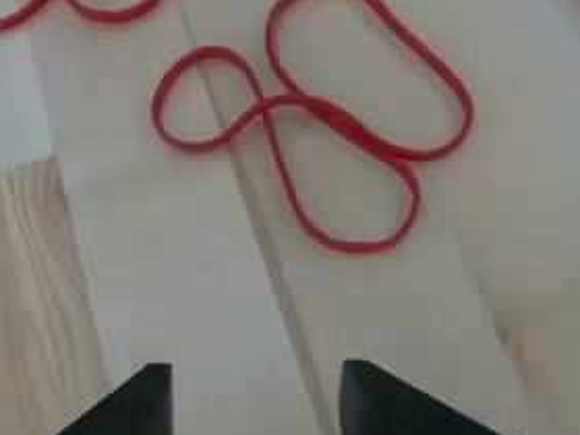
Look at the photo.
Check whether the distance from the camera to point [108, 92] is below 80 millimetres. No
What's the distance from my viewpoint to point [158, 259] (millimeters)? No need to be exact. Reply in plain English. Somewhere near 165 millimetres.
Between point [108, 92] and point [404, 52], what's the distance (millimeters)? No need to be exact. Reply in plain English. About 79 millimetres.
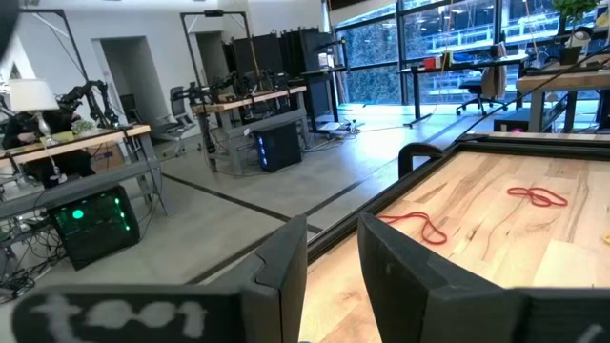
Check whether the distance from the camera to point [281, 151] is below 9000 millimetres. Yes
What's the distance from my viewpoint to point [298, 162] (millimeters)? No need to be exact. Reply in plain English. Somewhere near 3908 millimetres.
Between point [350, 317] and point [281, 151], what's the distance (millimeters)? No need to be exact. Reply in plain English. About 3476 millimetres.
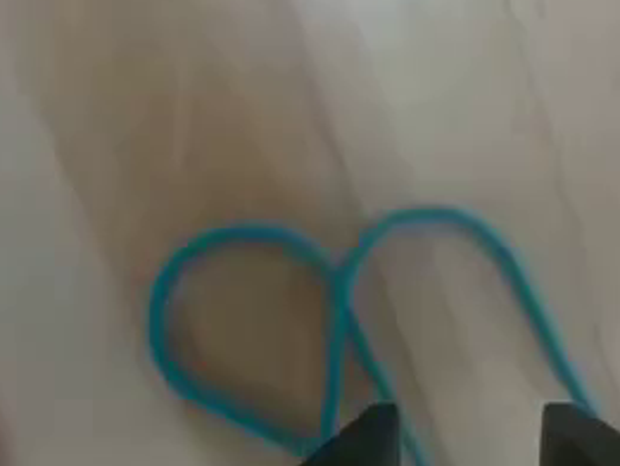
Check whether the distance from the camera to point [271, 172] is below 170 millimetres. Yes
What's the distance from my viewpoint to point [281, 362] (millimeters)? No need to be exact. Reply in plain English. Somewhere near 116 millimetres.
Between point [616, 27] and point [271, 172], what's the distance (millimeters)? No need to be exact. Reply in plain English. About 56 millimetres.
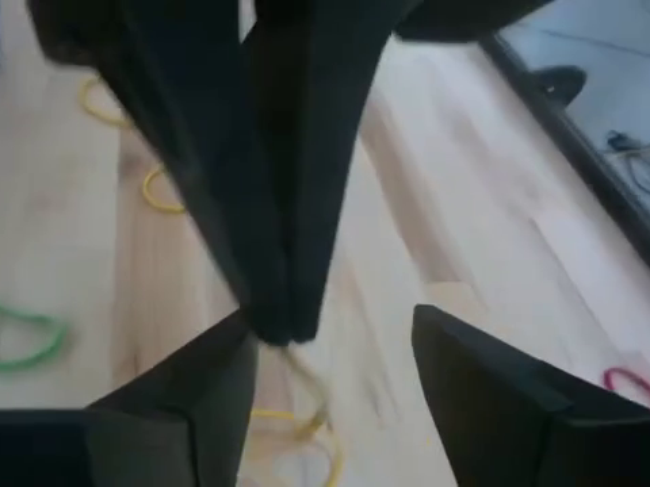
Check whether the distance from the camera to point [457, 363] is below 120 millimetres. Yes
What's the distance from my viewpoint to point [574, 382] (millimeters)? No need to be exact. Reply in plain English. Somewhere near 70 millimetres.
Between point [290, 451] and point [220, 23], what's the distance (millimeters)? No need to be exact. Reply in plain English. About 175 millimetres.
